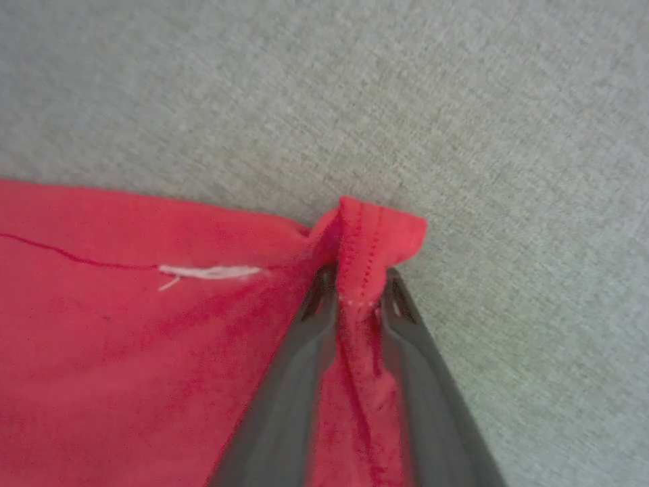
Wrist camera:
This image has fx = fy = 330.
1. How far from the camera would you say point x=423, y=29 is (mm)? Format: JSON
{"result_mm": 87}
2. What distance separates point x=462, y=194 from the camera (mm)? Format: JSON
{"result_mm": 91}
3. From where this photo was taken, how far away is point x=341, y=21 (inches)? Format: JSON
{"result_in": 3.4}
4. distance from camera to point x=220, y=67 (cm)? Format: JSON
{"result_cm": 8.6}
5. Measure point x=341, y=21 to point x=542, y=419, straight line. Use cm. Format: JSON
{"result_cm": 13.1}
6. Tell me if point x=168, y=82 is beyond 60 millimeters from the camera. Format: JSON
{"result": true}
